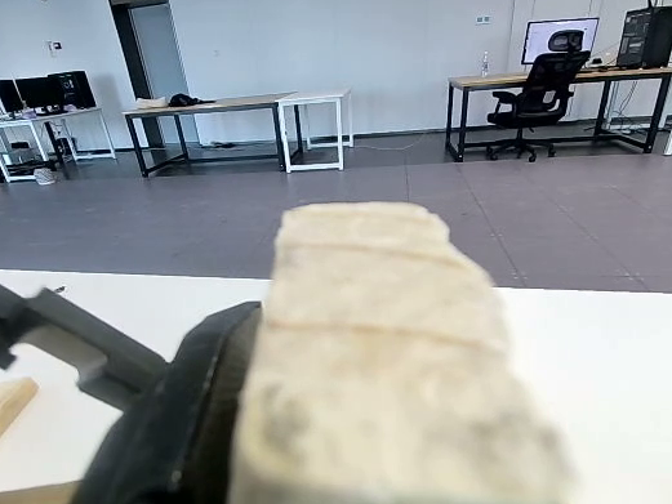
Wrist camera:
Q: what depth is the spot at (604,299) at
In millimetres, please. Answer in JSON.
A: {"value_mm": 381}
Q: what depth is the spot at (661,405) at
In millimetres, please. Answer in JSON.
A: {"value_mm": 279}
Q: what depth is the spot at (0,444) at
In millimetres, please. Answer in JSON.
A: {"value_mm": 291}
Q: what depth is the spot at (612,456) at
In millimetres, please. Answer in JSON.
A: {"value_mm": 250}
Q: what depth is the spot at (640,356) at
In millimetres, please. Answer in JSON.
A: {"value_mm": 319}
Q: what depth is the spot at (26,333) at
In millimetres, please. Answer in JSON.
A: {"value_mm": 115}
